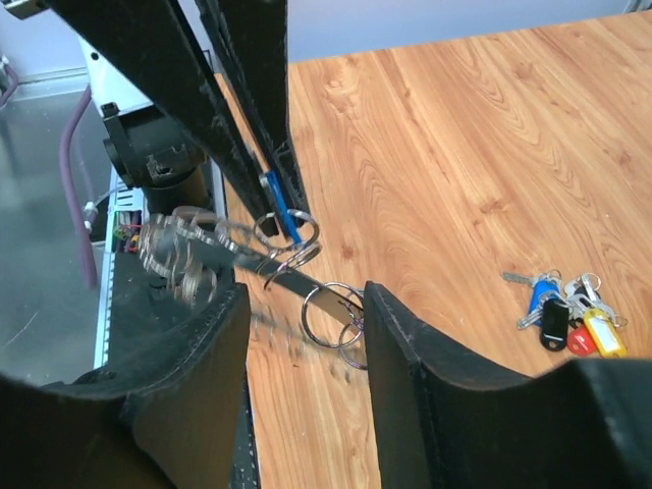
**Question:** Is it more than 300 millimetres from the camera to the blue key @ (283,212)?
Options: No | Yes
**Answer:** No

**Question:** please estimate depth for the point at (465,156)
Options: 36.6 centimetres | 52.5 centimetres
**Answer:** 52.5 centimetres

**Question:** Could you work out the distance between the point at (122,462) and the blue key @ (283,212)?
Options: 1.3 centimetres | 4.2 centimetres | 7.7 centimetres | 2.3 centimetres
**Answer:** 7.7 centimetres

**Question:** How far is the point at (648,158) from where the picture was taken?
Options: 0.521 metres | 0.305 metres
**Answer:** 0.521 metres

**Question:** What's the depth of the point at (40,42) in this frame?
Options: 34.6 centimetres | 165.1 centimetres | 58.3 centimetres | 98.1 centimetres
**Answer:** 58.3 centimetres

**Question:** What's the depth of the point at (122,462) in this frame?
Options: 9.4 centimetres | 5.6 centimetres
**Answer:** 5.6 centimetres

